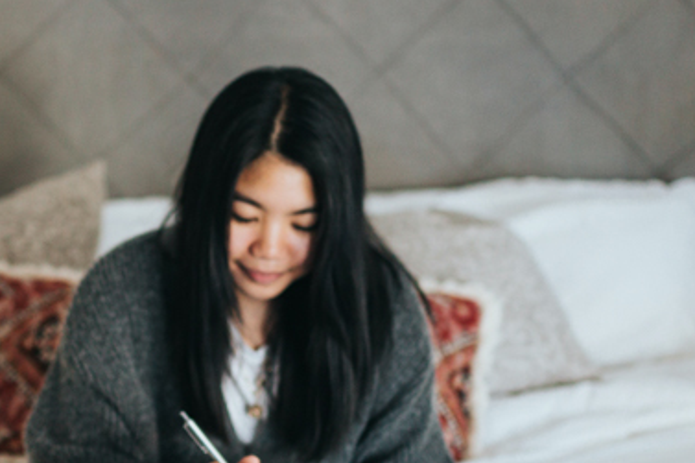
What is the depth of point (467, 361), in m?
2.207
